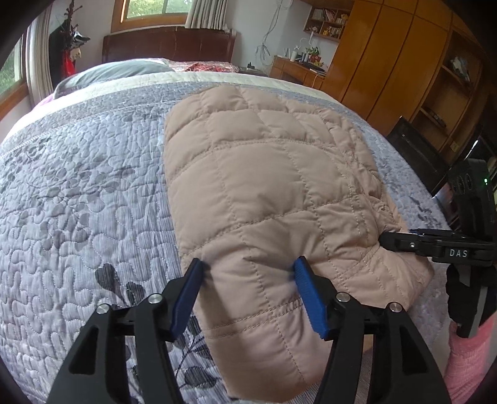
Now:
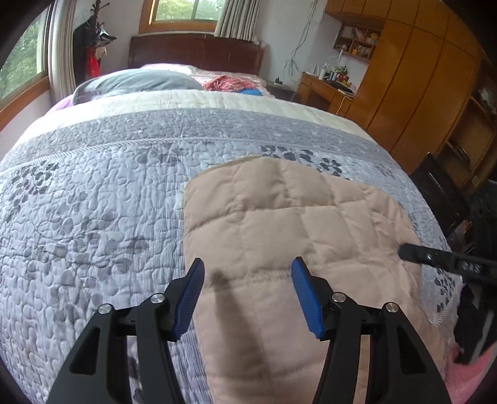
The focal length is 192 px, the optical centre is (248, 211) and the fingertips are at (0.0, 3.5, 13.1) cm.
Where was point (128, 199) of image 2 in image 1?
[116, 145]
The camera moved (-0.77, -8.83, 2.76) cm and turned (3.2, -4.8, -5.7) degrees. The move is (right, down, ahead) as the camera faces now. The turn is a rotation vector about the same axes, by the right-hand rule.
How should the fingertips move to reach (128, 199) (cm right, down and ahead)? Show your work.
Match in image 1: (116, 145)
Lens distortion: too large to triangulate
Depth by eye ≈ 21.6 cm
Right of the camera ≈ -15.7 cm
Down from the camera ≈ -1.6 cm
Offset = (right, down, depth) - fingertips = (-15.7, -1.6, 21.6) - (0.0, 3.5, 13.1) = (-15.7, -5.1, 8.5) cm
Would closing now pinch that exact spot? no
